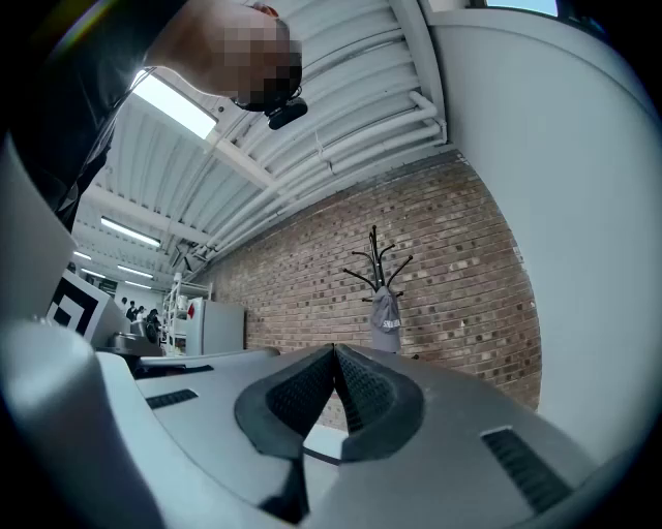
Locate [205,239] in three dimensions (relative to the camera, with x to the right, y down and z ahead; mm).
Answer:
(-2462, -484, 2469)

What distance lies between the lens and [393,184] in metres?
1.269

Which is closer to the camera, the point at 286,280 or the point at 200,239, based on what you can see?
the point at 286,280

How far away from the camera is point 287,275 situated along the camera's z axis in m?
1.567

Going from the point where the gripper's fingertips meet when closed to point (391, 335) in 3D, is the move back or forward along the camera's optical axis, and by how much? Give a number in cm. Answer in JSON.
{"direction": "forward", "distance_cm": 47.5}

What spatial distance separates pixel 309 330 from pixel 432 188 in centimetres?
155.8

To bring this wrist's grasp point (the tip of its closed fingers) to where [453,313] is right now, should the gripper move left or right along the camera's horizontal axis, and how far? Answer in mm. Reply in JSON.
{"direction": "right", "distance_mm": 735}

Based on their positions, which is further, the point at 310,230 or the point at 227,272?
the point at 227,272

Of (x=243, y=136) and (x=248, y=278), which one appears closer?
(x=243, y=136)

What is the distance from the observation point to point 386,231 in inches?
46.22

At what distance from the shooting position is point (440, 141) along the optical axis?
0.970 m

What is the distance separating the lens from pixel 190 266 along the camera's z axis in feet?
9.416

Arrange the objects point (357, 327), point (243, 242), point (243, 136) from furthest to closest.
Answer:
point (243, 242), point (243, 136), point (357, 327)

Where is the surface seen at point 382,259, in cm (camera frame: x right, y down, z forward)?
(35.7, -3.4, 112.7)

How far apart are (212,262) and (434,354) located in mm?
3914

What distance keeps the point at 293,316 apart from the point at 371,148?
5.384ft

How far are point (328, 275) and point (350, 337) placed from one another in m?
0.531

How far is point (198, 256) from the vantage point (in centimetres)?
246.6

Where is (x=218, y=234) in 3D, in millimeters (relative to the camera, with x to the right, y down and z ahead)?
(-1675, -443, 1946)

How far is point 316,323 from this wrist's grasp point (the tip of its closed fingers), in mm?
1225

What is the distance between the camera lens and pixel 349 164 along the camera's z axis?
123.2cm

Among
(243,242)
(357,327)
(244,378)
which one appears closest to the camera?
(244,378)

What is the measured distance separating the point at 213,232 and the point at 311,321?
105.26 inches

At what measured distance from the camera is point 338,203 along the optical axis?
4.987ft

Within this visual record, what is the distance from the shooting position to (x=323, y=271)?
4.459 ft

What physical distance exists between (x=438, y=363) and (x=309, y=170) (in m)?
1.824

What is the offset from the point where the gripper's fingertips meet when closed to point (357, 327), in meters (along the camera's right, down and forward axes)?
(0.175, 0.398, 0.962)
